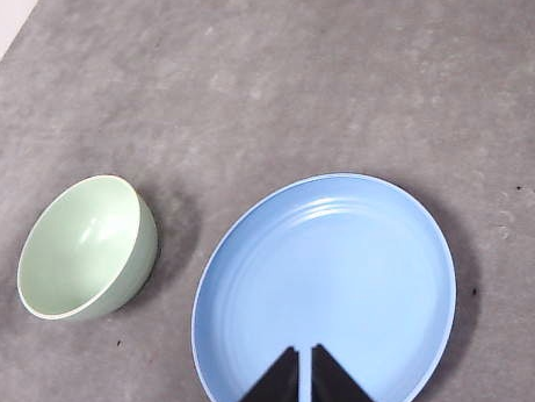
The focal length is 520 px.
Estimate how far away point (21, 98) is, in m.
0.722
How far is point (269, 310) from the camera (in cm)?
39.5
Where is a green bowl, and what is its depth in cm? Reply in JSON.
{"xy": [88, 256], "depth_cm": 52.0}
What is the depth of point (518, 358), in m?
0.316
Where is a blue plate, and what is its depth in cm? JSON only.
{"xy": [335, 263], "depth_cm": 39.5}
